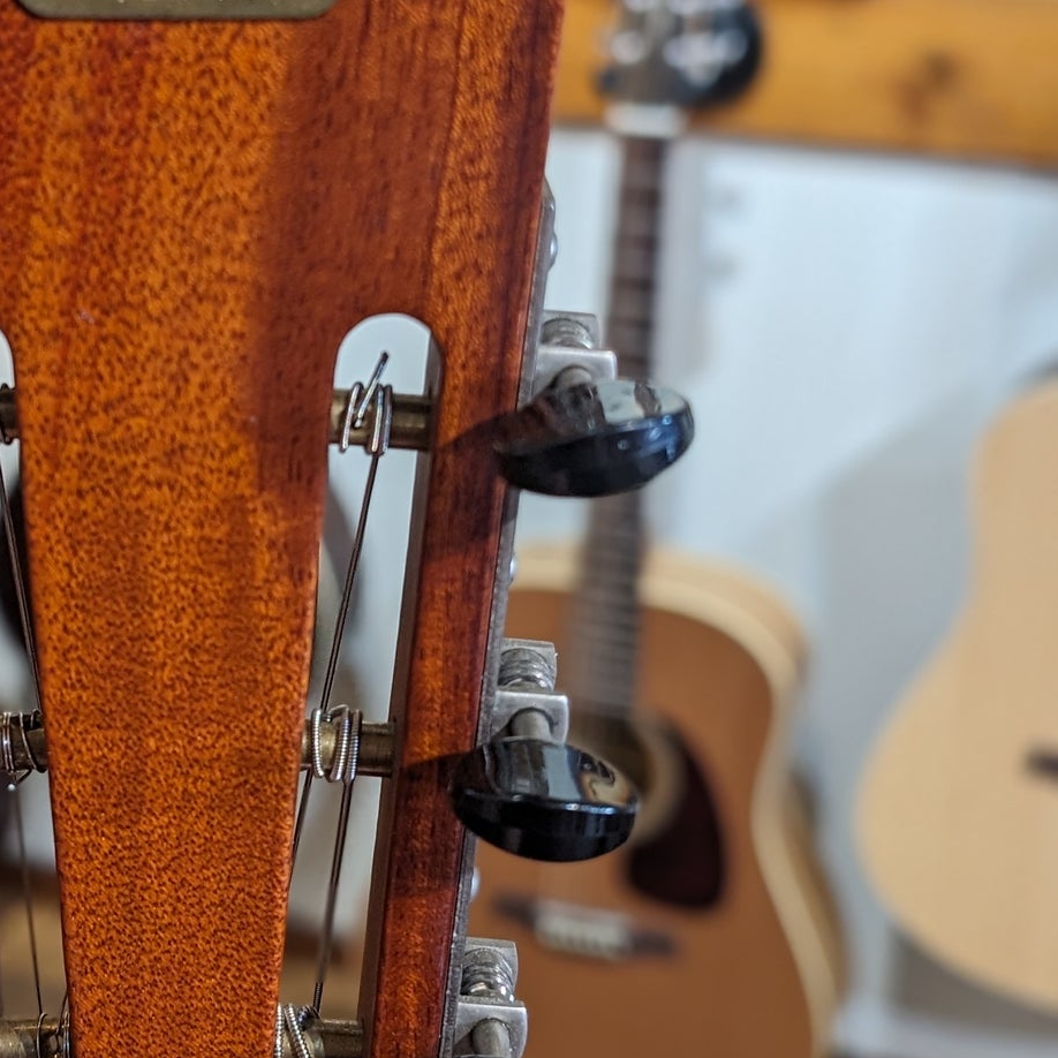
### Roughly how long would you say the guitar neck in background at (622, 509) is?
1.5 ft.

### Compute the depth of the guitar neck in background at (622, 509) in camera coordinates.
7.3 ft.

